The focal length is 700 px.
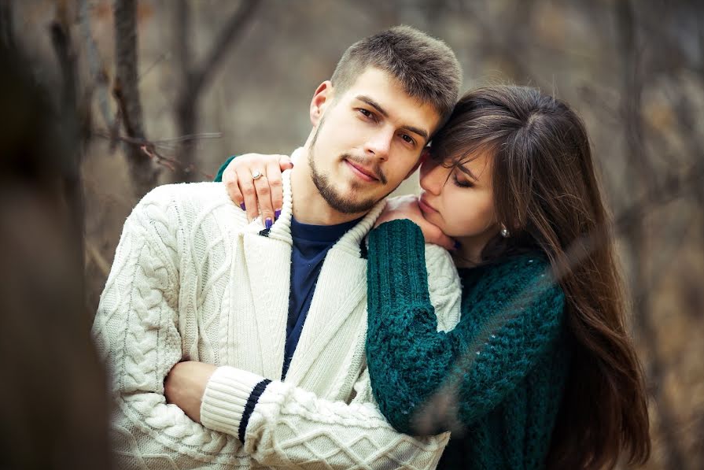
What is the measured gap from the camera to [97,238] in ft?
10.7

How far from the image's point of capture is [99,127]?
2879 millimetres

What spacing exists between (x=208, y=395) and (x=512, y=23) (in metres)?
4.99

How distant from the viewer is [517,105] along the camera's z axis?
2587mm

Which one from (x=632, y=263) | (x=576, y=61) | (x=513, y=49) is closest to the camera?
(x=632, y=263)

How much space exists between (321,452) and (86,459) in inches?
56.1

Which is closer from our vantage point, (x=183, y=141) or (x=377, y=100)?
(x=377, y=100)

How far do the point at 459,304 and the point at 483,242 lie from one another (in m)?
0.35

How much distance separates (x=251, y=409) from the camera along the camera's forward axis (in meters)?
2.06

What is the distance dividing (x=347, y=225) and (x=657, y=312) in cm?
445

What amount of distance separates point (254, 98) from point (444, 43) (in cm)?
809

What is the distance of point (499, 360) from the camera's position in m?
2.20

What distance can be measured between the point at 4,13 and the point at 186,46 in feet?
8.42

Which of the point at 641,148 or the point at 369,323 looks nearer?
the point at 369,323

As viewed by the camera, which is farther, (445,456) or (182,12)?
(182,12)

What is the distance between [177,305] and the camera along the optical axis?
224cm

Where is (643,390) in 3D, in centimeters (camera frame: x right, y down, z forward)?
(111, 59, 269)

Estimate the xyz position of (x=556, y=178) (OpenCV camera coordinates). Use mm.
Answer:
(743, -206, 2556)

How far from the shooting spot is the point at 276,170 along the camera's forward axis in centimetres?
252

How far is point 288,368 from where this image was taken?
2272 millimetres

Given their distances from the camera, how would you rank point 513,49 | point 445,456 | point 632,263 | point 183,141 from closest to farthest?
point 445,456
point 183,141
point 632,263
point 513,49

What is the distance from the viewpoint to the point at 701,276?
18.3 ft

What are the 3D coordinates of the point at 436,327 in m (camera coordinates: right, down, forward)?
(0.27, 0.30, 2.27)
